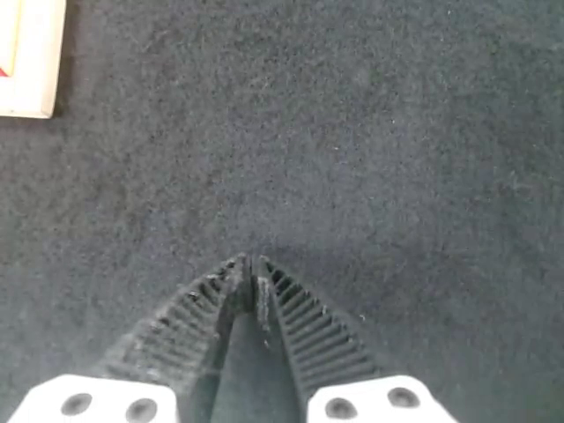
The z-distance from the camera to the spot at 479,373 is 0.129 m.
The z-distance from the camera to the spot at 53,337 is 0.135 m.
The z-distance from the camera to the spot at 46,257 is 0.135 m.
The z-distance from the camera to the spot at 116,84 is 0.137 m.
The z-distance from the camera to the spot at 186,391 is 0.078 m.
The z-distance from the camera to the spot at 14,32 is 0.133 m.
